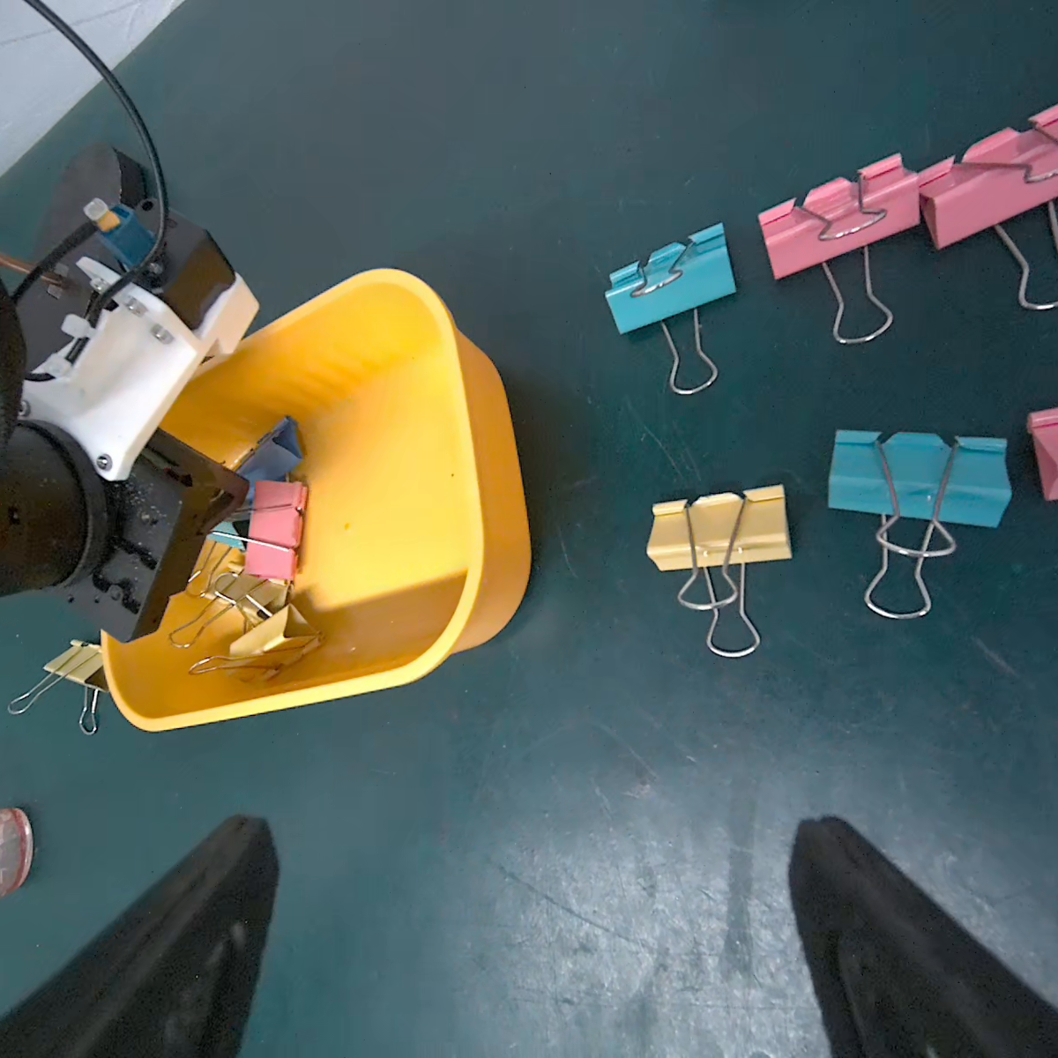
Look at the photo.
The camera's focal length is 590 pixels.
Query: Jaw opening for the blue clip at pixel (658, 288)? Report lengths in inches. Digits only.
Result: 1.1
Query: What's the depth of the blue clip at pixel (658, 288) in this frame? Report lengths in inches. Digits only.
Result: 9.8
